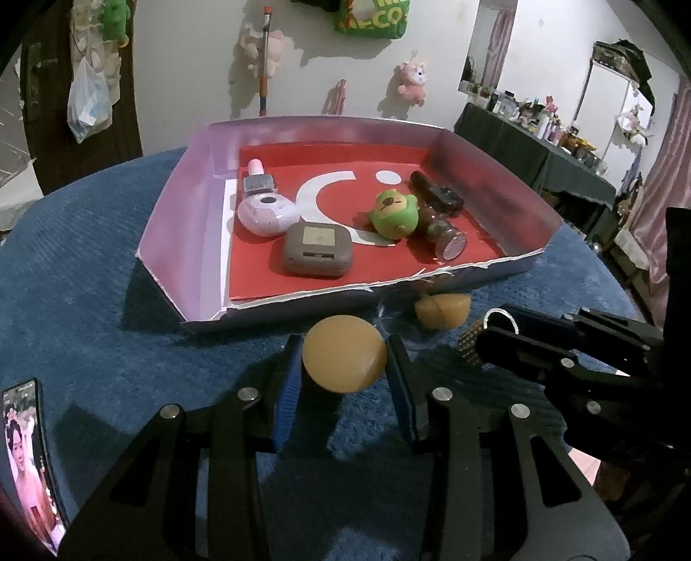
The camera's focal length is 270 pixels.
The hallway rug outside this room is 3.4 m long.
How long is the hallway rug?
The hallway rug is 3.4 m long.
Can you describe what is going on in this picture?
A black gripper is holding a round orange object above a table covered in blue cloth. Behind it is an open box with several small items inside, and a phone lies off to the left. A cluttered room with plush toys on the wall fills the background.
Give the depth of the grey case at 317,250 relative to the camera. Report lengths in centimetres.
It's about 17.5 cm away.
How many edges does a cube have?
A cube has 12 edges.
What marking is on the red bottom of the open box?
A white curved shape and a white dot
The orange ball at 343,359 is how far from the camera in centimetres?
Somewhere near 10.9 cm.
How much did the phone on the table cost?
Can't tell from the photo
